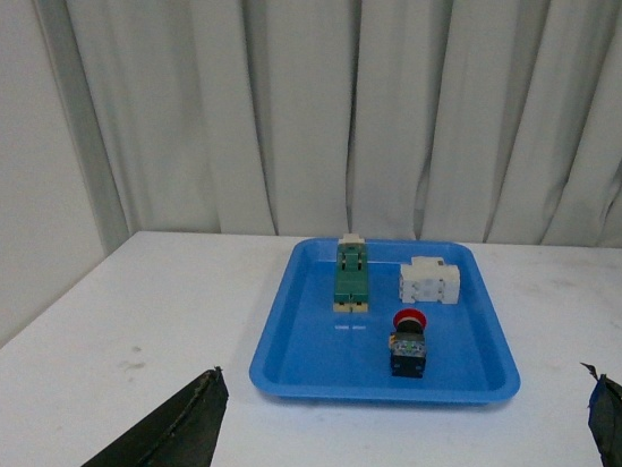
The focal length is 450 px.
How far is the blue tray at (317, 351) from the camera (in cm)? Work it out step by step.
True size ≈ 25.8 cm
Edge pixels: (268, 317), (499, 325)
Size in the image = sqrt((499 - 268)^2 + (325 - 317)^2) = 231 px
Distance = focal length * true size / size in the image = 450 * 25.8 / 231 = 50.3 cm
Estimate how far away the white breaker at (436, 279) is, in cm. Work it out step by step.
True size ≈ 7.5 cm
Edge pixels: (400, 279), (459, 279)
Size in the image = 459 - 400 = 59 px
Distance = focal length * true size / size in the image = 450 * 7.5 / 59 = 57.2 cm
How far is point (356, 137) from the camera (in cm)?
64.2
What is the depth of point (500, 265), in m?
0.684
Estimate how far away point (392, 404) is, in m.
0.442
